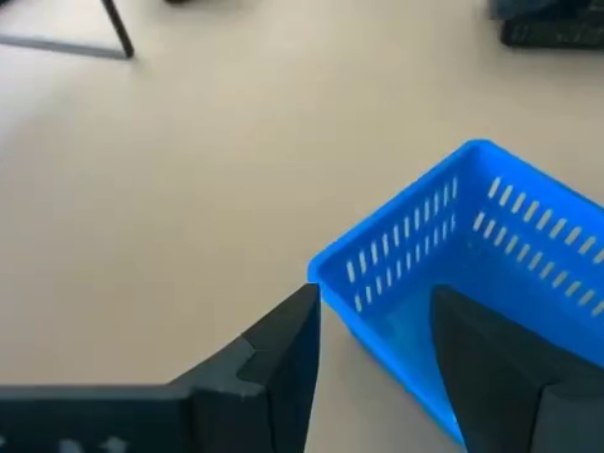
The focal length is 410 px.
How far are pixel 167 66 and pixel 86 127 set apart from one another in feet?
0.300

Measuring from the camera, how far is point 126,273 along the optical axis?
0.250 metres

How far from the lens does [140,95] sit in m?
0.352

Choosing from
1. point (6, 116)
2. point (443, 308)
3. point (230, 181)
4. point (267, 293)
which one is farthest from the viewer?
point (6, 116)

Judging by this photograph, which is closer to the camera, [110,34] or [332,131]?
[332,131]

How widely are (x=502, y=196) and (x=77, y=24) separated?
44.5cm

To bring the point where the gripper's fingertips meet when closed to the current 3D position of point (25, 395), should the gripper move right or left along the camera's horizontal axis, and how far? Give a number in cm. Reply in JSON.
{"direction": "left", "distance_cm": 4.4}

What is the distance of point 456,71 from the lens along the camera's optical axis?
0.332 metres

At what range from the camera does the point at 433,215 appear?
0.649ft

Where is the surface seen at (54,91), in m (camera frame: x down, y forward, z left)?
(-0.115, 0.366, 0.209)

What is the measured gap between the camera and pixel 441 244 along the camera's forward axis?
218 mm

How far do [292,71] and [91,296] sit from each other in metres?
0.234

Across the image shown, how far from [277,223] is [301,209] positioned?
18mm

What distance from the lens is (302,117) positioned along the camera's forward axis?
0.316 m

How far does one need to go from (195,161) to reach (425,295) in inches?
7.28

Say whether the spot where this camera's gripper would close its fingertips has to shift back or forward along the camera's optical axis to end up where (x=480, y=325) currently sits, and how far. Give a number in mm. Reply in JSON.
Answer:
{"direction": "back", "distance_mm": 31}

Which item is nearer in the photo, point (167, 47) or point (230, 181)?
point (230, 181)

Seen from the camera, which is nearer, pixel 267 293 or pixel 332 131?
pixel 267 293

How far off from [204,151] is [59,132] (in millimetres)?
121

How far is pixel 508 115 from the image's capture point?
0.968ft

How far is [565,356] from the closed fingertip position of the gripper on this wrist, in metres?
0.051

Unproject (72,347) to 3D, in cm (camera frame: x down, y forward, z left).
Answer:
(6.4, 22.6, 12.1)

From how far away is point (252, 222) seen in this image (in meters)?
0.262

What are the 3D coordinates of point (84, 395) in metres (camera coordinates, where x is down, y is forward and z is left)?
(0.015, 0.037, 0.019)

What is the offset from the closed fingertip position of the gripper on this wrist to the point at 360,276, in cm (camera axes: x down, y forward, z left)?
(0.3, 7.8, -0.7)

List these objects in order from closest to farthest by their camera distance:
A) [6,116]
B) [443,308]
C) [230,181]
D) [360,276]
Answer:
1. [443,308]
2. [360,276]
3. [230,181]
4. [6,116]

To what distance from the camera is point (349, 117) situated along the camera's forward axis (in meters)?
0.311
